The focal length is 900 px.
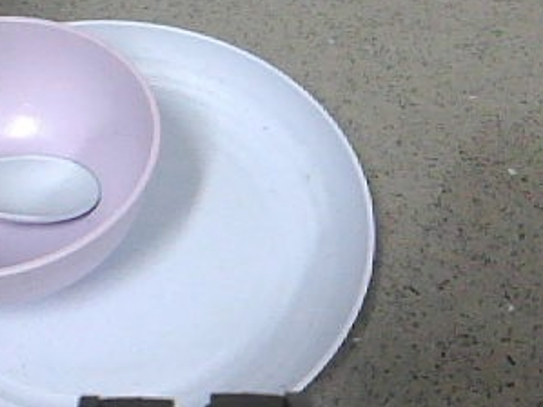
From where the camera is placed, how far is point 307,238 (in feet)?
1.26

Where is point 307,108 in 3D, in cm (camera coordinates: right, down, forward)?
(1.6, -4.3, 40.7)

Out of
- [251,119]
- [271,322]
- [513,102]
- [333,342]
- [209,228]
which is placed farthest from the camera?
[513,102]

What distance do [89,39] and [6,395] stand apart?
0.15m

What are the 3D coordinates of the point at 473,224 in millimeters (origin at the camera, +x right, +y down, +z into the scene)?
(89, 10, 411)

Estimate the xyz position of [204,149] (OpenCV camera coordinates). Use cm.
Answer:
(-3.1, -2.5, 41.2)

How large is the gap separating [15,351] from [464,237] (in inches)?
7.84

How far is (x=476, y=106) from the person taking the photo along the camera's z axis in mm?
459

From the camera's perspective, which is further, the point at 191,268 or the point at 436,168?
the point at 436,168

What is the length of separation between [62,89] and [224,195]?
0.277ft

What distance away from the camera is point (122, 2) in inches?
19.06

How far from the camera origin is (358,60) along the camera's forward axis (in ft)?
1.55

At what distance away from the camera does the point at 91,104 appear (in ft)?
1.25

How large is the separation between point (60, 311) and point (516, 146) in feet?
0.76

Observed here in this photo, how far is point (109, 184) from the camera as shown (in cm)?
37.7

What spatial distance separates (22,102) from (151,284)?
0.333 ft

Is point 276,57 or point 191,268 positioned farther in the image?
point 276,57

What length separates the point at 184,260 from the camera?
0.37 meters

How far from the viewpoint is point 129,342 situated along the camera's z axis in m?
0.35

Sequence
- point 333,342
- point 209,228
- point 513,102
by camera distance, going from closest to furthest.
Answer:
point 333,342 → point 209,228 → point 513,102

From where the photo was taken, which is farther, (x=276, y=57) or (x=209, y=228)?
(x=276, y=57)

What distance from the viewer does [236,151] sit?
0.41m

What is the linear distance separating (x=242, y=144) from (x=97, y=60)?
0.08 m
